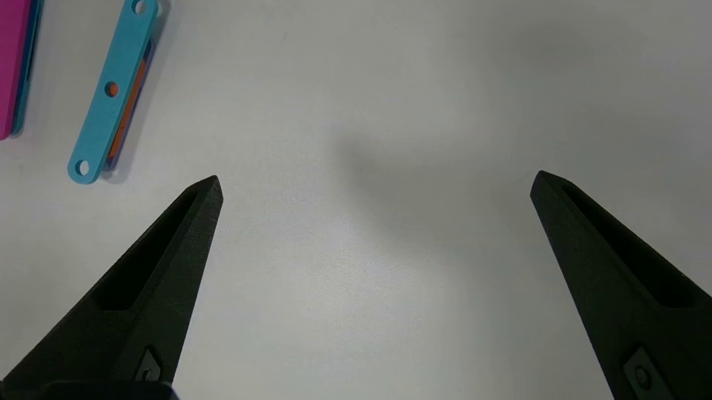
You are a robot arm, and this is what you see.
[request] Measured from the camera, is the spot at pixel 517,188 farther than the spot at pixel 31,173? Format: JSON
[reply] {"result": false}
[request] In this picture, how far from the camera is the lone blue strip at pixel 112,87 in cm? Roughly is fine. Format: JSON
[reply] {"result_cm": 24}
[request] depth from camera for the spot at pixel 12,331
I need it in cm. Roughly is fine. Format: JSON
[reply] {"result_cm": 26}
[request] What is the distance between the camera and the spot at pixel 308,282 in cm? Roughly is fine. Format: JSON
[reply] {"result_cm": 23}
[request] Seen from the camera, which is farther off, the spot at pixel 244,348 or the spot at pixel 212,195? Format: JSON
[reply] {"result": "spot at pixel 244,348"}
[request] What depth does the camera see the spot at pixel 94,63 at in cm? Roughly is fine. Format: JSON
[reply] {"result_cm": 25}
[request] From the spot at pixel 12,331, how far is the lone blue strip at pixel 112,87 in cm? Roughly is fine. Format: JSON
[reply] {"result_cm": 18}
